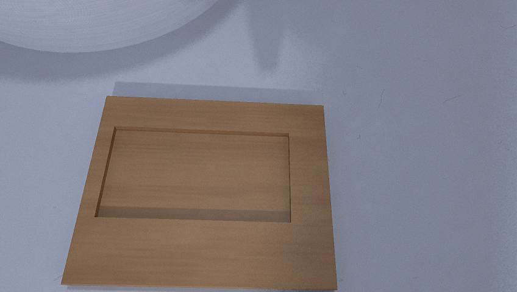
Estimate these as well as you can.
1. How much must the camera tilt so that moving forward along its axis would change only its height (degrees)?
25
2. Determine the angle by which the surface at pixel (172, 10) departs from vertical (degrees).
8
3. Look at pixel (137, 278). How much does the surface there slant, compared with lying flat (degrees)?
0
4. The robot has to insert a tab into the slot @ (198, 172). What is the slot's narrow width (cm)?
5.2
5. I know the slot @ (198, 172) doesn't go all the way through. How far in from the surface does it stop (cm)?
0.4
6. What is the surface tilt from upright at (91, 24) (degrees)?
8
